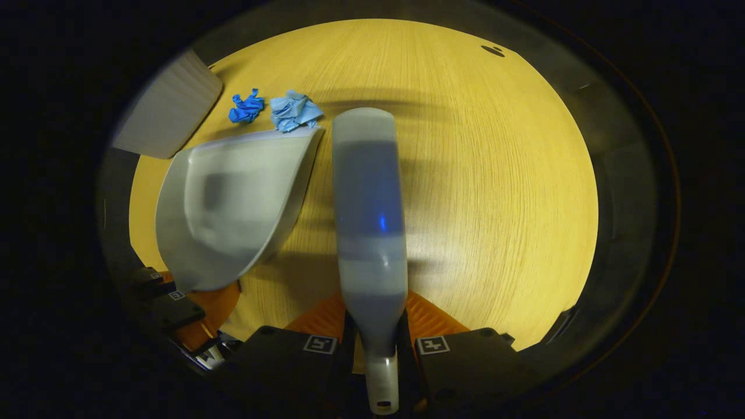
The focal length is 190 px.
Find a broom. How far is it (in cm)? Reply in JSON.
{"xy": [369, 215], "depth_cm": 8.3}
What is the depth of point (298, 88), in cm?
15.8
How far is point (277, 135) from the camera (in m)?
0.156
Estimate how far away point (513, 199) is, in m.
0.148
